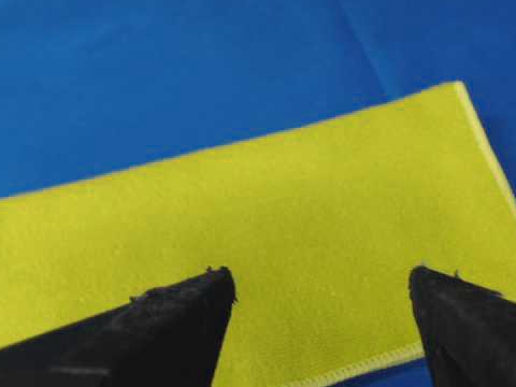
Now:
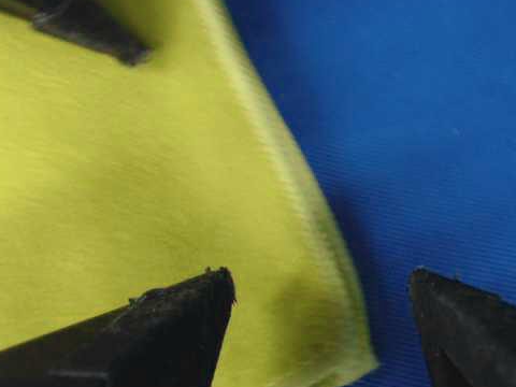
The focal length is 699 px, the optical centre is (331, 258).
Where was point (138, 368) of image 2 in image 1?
on the gripper
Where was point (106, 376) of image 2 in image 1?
on the gripper
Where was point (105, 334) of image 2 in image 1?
on the gripper
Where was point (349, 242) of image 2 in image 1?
out of view
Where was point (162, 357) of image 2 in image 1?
on the gripper
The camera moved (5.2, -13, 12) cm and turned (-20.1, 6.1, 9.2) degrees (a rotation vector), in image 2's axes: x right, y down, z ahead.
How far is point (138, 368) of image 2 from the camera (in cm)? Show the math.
Match in image 1: it moves with the camera, so can't triangulate
Depth by eye ~ 9.6 cm
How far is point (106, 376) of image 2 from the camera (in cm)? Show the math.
Match in image 1: it moves with the camera, so can't triangulate
Depth by eye ~ 8.8 cm
